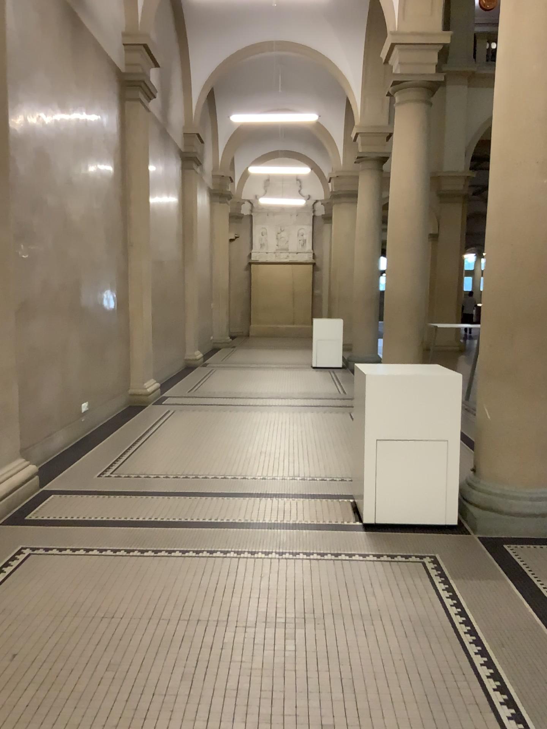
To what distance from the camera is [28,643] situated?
258 cm

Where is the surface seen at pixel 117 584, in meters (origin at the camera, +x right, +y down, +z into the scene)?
(-0.81, 1.13, 3.11)

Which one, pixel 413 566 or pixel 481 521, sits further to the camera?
pixel 481 521

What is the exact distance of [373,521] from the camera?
3.93 meters

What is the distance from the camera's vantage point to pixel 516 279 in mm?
3783

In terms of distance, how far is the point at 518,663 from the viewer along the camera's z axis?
2.47 meters

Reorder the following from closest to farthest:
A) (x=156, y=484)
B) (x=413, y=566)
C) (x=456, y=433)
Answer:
(x=413, y=566) → (x=456, y=433) → (x=156, y=484)

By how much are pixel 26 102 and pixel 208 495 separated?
3207 millimetres

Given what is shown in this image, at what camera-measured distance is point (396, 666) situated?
244 centimetres

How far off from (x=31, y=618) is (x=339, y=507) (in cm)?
216

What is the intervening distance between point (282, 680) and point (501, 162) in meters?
3.15

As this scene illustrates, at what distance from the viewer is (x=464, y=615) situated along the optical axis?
2.82m

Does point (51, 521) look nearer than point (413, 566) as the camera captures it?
No

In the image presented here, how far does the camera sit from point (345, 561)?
11.1 ft

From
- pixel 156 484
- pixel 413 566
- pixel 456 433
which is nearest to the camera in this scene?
pixel 413 566

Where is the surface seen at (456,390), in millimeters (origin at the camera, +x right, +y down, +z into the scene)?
(1141, 175, 3836)

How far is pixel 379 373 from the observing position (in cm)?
386

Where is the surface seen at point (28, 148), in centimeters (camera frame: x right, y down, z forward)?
(-184, -160, 456)

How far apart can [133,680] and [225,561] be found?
108 cm

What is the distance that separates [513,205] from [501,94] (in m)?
0.68

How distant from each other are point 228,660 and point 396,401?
1.93 meters

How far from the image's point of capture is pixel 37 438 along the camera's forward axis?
4.72m
